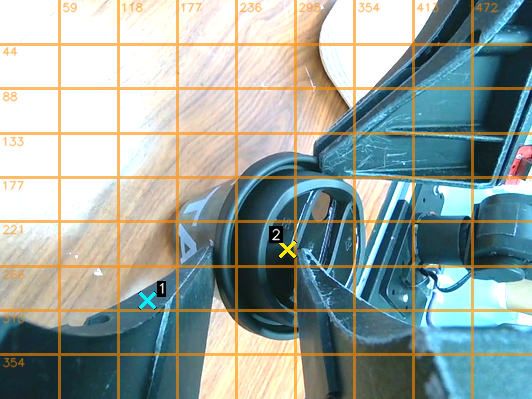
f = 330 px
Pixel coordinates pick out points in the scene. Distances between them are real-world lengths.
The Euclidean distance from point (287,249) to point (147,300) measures 67 millimetres.
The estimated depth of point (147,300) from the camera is 87 millimetres.
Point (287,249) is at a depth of 141 millimetres.
